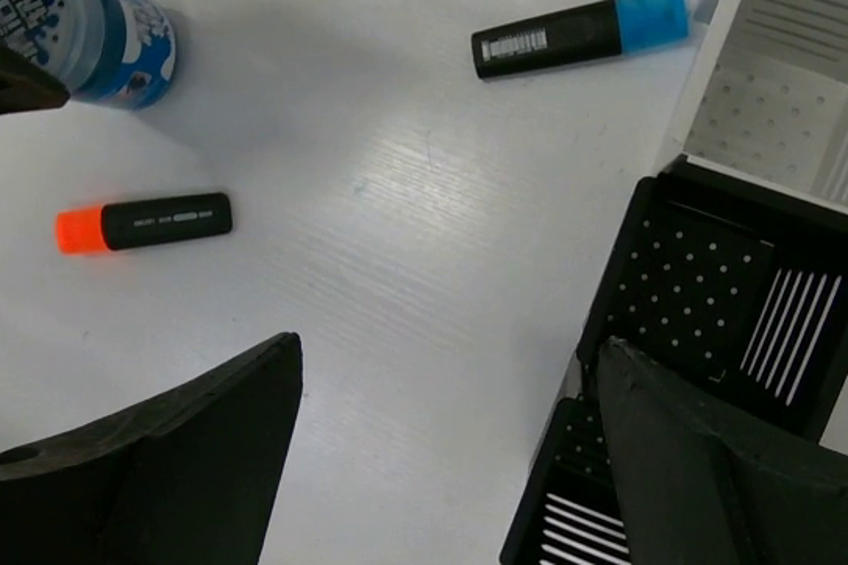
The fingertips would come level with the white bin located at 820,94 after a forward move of 17 cm.
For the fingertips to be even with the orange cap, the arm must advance 16 cm.
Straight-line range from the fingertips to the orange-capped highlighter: 28 cm.
